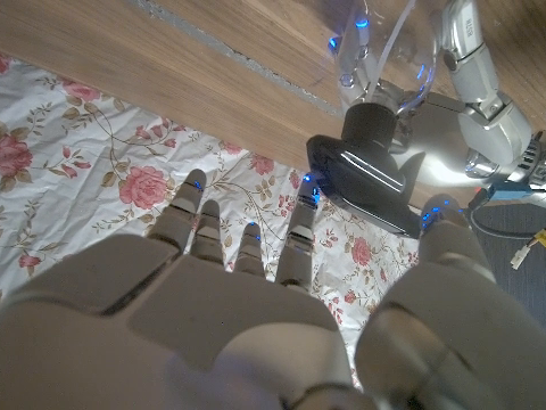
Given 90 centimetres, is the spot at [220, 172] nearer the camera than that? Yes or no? yes
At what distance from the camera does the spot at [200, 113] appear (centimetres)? Maybe 48.9 centimetres.
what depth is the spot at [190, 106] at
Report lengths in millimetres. That's 472 millimetres.
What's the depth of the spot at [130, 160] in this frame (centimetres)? Close to 49.4 centimetres.
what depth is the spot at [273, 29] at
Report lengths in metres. I'd estimate 0.286 metres.
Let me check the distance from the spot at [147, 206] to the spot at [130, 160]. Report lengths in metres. Looks like 0.086 metres.
